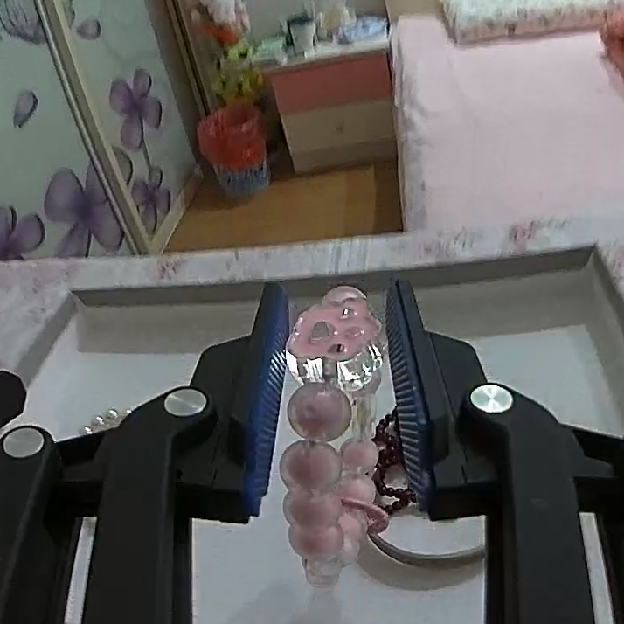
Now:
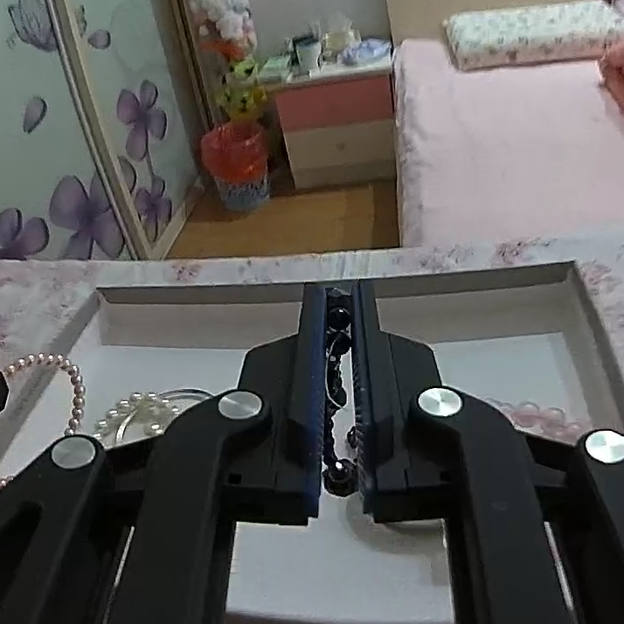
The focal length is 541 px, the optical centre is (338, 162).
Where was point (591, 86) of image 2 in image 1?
[593, 57]
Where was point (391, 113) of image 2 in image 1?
[389, 91]
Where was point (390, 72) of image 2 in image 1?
[386, 51]
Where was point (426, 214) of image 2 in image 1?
[429, 194]
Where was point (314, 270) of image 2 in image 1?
[307, 262]
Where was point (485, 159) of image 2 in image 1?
[488, 135]
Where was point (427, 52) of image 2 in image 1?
[424, 29]
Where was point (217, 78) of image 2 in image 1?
[211, 63]
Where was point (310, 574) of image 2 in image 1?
[308, 614]
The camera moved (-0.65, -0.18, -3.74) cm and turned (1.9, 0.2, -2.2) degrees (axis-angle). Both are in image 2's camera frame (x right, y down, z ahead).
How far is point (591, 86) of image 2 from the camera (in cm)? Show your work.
In image 1: (593, 57)
Lens distortion: too large to triangulate
Depth by eye ~ 145.9 cm
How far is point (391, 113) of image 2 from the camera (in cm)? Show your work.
In image 1: (389, 91)
Lens distortion: small
With the camera's turn undone = (389, 91) rotated by (-1.9, -0.2, 2.2) degrees = (389, 111)
Parallax in x = 389 - 391 = -2 px, too small to triangulate
Depth by eye ~ 198.0 cm
